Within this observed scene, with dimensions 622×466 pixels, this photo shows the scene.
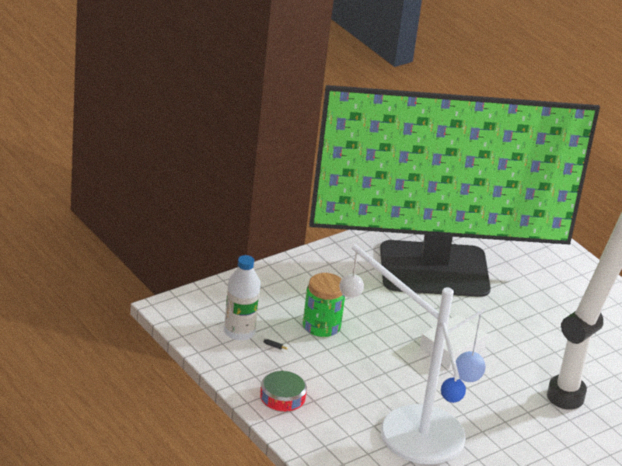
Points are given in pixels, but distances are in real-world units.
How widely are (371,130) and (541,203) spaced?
0.386 meters

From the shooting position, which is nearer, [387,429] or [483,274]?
[387,429]

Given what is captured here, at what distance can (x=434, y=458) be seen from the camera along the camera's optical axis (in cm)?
343.1

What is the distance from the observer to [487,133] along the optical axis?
146.88 inches

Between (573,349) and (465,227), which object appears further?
(465,227)

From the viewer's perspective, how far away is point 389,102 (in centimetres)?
368.6

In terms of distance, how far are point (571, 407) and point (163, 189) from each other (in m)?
1.715

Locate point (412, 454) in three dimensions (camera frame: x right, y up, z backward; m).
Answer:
(0.182, -0.398, -3.433)

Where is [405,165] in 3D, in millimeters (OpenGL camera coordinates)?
(186, 132, -3771)

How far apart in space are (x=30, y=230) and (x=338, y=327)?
6.261ft

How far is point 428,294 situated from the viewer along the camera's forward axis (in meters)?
3.854

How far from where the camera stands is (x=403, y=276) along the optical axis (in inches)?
152.68

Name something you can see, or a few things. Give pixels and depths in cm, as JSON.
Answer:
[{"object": "monitor", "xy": [449, 177], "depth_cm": 378.9}]

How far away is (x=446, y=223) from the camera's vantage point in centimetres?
385.3

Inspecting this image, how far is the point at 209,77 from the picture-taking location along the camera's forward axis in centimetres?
465.0

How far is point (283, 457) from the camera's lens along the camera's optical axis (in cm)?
341.4

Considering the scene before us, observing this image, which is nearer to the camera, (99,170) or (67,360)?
(67,360)

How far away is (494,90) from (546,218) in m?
2.487
